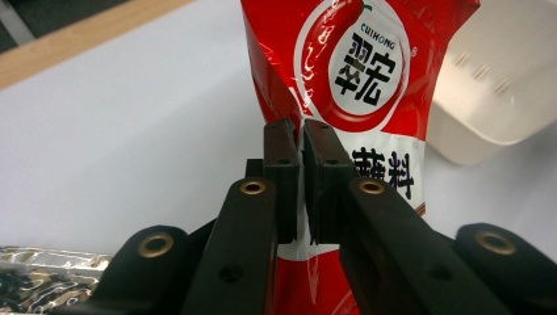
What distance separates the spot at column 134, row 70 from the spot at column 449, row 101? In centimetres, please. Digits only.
33.2

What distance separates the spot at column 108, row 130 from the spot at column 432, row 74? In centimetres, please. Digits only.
25.6

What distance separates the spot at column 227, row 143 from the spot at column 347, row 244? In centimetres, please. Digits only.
19.1

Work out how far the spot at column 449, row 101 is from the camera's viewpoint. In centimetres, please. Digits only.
30.5

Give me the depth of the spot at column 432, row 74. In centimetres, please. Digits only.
16.0

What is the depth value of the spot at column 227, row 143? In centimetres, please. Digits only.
25.6

